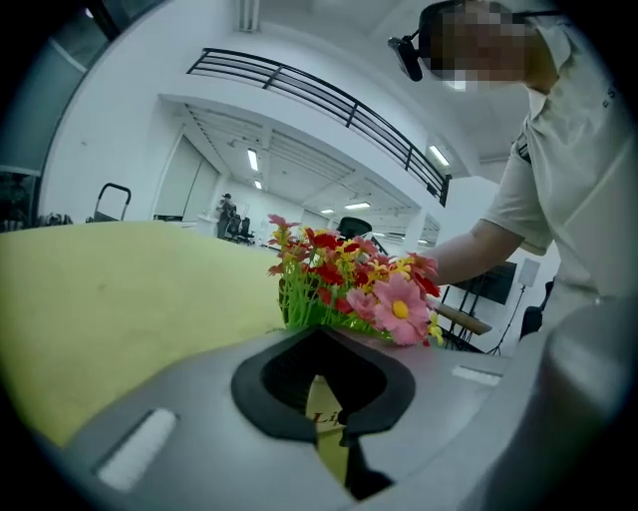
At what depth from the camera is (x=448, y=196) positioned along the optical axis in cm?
299.4

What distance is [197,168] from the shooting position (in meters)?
3.427

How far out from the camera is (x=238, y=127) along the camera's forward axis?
2.289 meters

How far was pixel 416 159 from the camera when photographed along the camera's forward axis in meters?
2.723

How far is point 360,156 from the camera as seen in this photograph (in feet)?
7.081

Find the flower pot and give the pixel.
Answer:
[344, 289]

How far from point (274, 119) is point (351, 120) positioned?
4.453 feet

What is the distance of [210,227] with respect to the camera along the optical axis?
3820 millimetres

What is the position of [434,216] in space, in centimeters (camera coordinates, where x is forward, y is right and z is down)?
(295.4, 268.6, -83.1)

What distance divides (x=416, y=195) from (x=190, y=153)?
5.493 metres

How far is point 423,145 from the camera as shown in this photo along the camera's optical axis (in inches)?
114.22

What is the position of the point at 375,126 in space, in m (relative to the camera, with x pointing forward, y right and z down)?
(2.296, 1.091, -2.411)

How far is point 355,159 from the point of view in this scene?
2.158m

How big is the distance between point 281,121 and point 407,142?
2606mm

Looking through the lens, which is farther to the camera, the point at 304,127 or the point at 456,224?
the point at 456,224

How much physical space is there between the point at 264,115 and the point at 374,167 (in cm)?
188.4

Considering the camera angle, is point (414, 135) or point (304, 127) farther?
point (414, 135)
